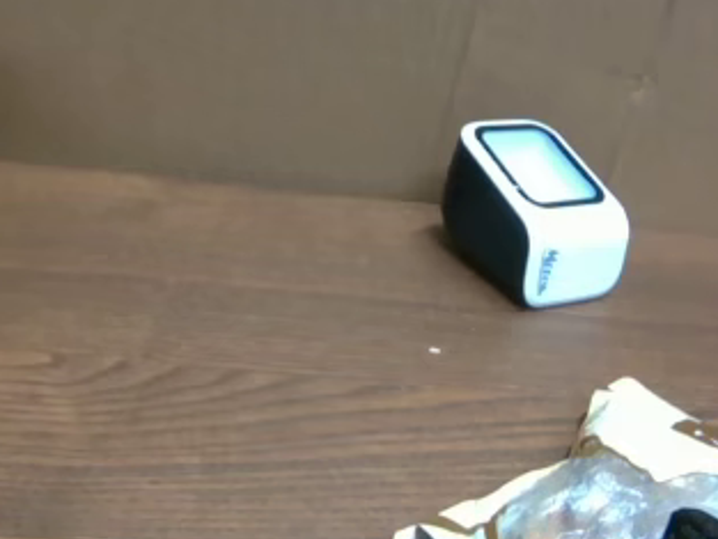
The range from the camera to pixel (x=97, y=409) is 349 mm.
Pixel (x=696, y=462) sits 339 mm from the camera.
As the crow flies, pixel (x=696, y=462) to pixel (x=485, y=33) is 364 mm.
